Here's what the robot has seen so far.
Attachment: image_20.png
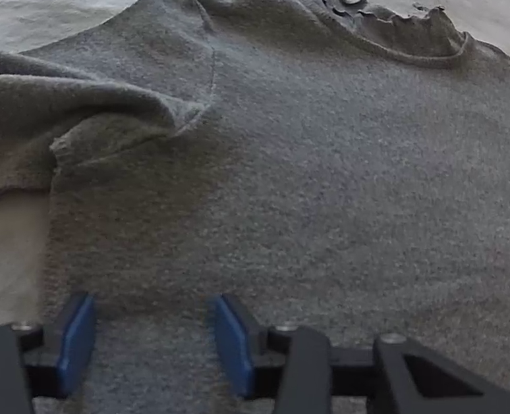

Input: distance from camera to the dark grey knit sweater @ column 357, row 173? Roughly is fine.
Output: Approx. 22 centimeters.
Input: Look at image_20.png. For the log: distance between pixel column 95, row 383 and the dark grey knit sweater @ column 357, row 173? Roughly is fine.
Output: Approx. 15 centimeters.
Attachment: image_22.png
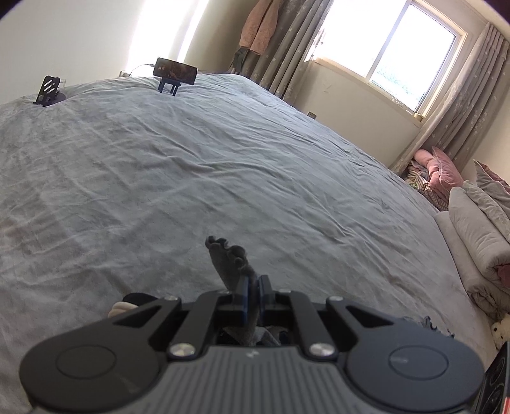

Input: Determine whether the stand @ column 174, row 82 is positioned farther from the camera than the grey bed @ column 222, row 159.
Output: Yes.
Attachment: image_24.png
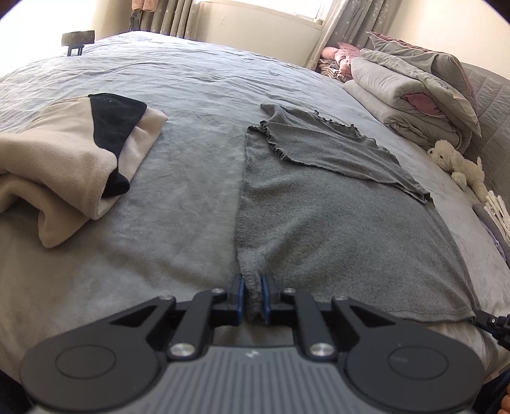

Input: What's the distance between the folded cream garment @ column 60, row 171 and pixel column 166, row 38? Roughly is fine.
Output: Approx. 156 centimeters.
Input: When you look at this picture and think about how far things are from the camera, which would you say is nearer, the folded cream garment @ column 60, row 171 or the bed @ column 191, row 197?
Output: The folded cream garment.
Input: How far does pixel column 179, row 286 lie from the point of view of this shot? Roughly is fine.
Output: Approx. 15 centimeters.
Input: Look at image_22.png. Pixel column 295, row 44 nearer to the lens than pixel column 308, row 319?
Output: No.
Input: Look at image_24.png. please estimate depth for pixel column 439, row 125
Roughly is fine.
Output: Approx. 72 centimeters.
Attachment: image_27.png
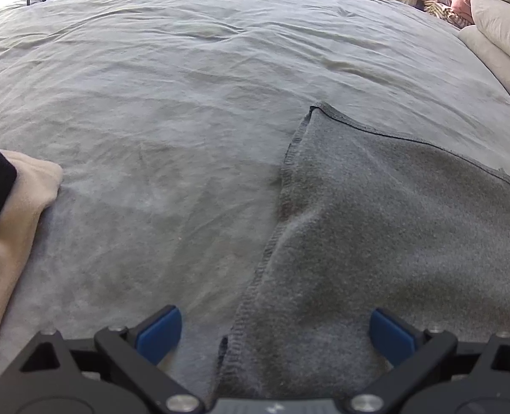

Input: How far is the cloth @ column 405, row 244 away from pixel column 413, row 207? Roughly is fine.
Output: Approx. 4 centimeters.
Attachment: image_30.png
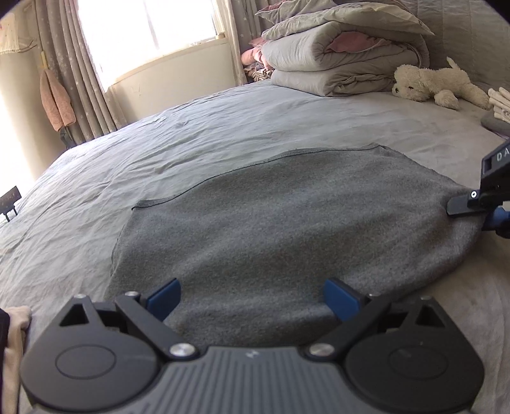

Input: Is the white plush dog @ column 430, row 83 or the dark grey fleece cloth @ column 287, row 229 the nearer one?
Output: The dark grey fleece cloth.
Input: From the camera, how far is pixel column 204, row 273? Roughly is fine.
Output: Approx. 18 centimeters.
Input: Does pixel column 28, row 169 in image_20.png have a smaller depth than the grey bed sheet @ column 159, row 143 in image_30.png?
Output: Yes.
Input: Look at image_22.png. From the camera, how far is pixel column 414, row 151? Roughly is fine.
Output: Approx. 182 centimeters.
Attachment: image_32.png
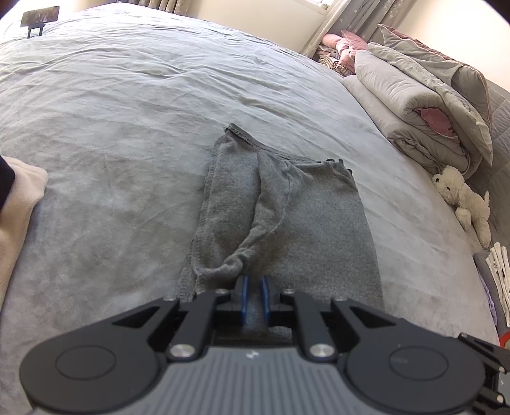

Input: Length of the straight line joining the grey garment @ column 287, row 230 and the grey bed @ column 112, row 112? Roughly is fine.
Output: Approx. 25 centimeters.
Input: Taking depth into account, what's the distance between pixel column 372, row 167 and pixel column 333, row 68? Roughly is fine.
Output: Approx. 156 centimeters.
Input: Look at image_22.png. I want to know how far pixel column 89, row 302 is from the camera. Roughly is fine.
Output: Approx. 18 centimeters.
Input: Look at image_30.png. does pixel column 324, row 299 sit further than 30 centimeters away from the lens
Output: No.
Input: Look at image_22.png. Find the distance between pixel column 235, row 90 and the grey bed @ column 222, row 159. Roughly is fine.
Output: Approx. 82 centimeters.
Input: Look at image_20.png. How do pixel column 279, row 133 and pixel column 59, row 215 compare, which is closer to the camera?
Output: Pixel column 59, row 215.
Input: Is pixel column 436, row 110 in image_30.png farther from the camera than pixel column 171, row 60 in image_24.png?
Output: No.
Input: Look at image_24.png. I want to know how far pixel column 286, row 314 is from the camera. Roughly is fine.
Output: Approx. 10 centimeters.
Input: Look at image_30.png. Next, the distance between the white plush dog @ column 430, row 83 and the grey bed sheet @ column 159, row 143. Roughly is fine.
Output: Approx. 76 centimeters.
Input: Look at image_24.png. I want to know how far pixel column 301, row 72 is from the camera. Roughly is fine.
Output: Approx. 113 centimeters.
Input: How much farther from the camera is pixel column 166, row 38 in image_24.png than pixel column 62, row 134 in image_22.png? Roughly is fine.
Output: 76 centimeters.
